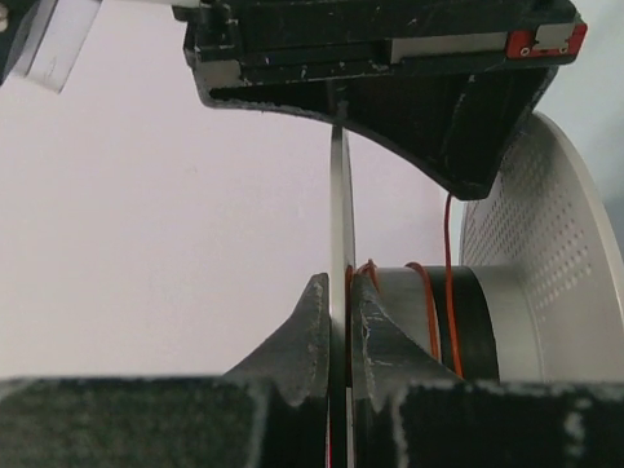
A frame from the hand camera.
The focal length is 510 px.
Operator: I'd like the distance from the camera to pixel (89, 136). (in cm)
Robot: 44 centimeters
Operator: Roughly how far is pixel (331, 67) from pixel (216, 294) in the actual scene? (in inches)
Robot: 12 inches
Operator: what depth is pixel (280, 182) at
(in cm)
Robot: 45 centimeters
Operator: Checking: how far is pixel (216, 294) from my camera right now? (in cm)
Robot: 40 centimeters
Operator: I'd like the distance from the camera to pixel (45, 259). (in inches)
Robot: 15 inches
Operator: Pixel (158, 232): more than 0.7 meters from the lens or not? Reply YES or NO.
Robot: NO
